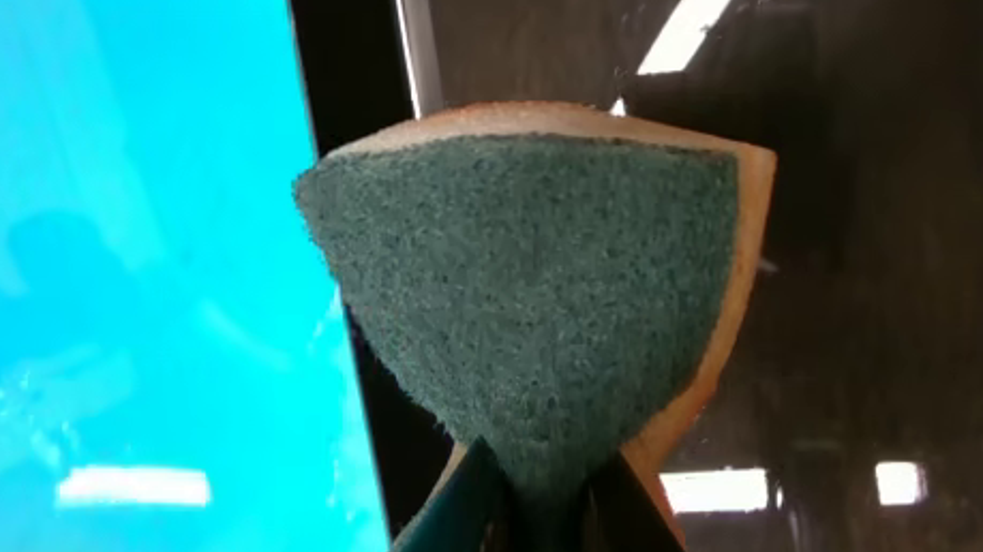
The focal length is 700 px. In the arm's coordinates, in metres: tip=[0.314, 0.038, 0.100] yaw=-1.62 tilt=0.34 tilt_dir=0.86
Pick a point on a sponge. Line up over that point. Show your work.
Sponge: pixel (536, 230)
Where the gripper would land: (540, 463)
Error right in the picture ≈ 0.003 m
Error up in the picture ≈ 0.036 m
Picture right, in the arm's axes = (cos(yaw), sin(yaw)) = (cos(-1.62), sin(-1.62)) = (-0.049, -0.999)
Picture up, in the arm's axes = (-sin(yaw), cos(yaw)) = (0.999, -0.049)
Move = error right × picture right + error up × picture up = 0.003 × (-0.049, -0.999) + 0.036 × (0.999, -0.049) = (0.036, -0.005) m
New position = tip + move = (0.314, 0.038) + (0.036, -0.005) = (0.350, 0.033) m
Distance to move = √(0.036² + (-0.005)²) = 0.036 m
Lined up to begin with (within 0.02 m)? 0.036 ≥ 0.02, so no
